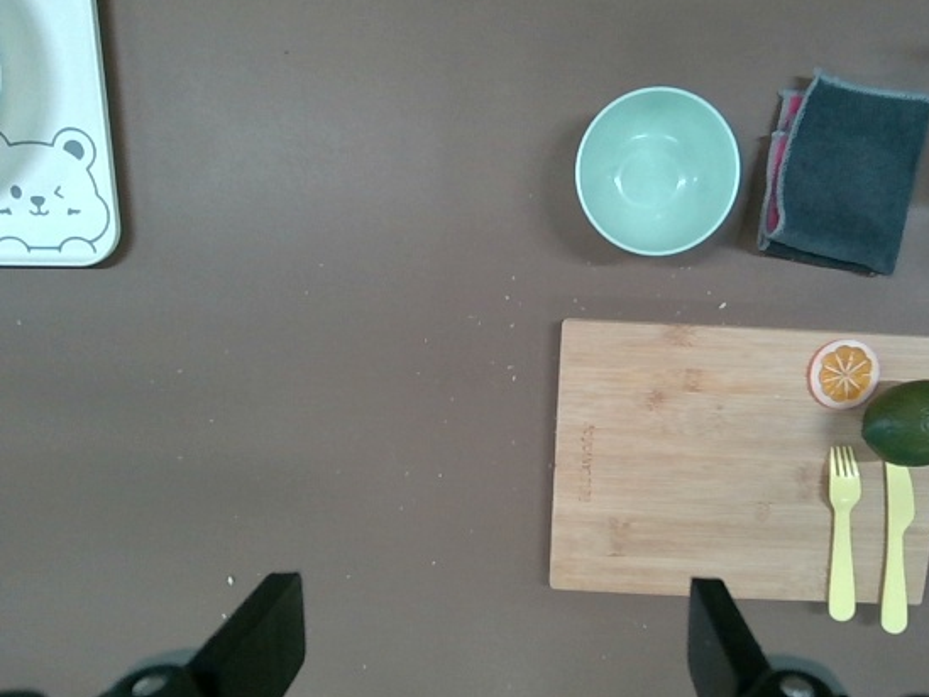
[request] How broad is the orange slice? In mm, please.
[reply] Probably around 56 millimetres.
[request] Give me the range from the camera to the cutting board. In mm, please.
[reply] Close to 553 millimetres.
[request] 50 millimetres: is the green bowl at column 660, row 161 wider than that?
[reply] Yes.
